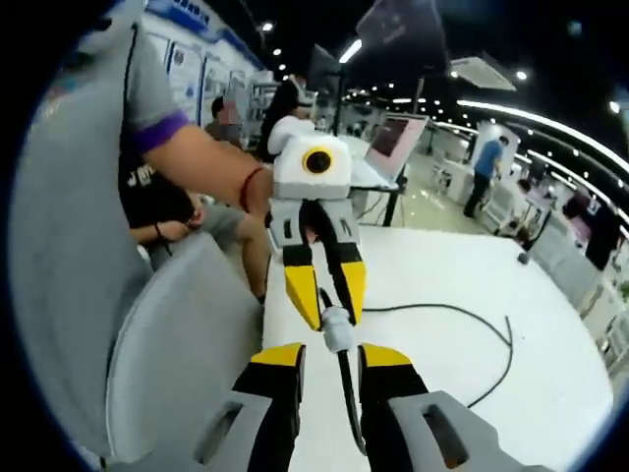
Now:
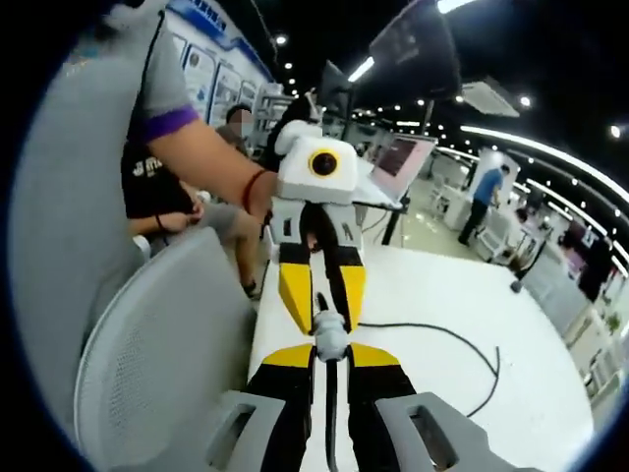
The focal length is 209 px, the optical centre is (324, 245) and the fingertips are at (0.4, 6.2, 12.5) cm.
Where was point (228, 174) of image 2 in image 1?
[223, 178]
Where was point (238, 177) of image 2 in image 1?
[233, 180]
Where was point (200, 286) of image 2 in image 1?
[205, 294]
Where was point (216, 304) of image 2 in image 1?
[223, 308]
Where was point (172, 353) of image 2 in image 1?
[186, 358]
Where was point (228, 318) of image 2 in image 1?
[237, 319]
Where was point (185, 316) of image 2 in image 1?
[194, 323]
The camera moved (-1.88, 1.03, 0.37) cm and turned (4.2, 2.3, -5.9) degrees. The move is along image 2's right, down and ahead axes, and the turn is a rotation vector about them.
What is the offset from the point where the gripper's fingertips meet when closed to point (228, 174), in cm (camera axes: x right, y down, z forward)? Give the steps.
Same point in image 1: (223, 178)
Lens distortion: too large to triangulate
Estimated depth ≈ 27.0 cm
Right of the camera ≈ -14.1 cm
Down from the camera ≈ -10.4 cm
Offset = (right, down, depth) - fingertips = (-14.1, -10.4, 27.0) - (0.4, 6.2, 12.5) = (-14.5, -16.6, 14.5) cm
Between the fingers? no
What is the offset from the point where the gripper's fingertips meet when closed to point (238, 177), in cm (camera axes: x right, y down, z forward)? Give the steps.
Same point in image 1: (233, 180)
Lens distortion: too large to triangulate
Estimated depth ≈ 27.2 cm
Right of the camera ≈ -12.5 cm
Down from the camera ≈ -9.9 cm
Offset = (right, down, depth) - fingertips = (-12.5, -9.9, 27.2) - (0.4, 6.2, 12.5) = (-12.9, -16.1, 14.7) cm
Between the fingers? no
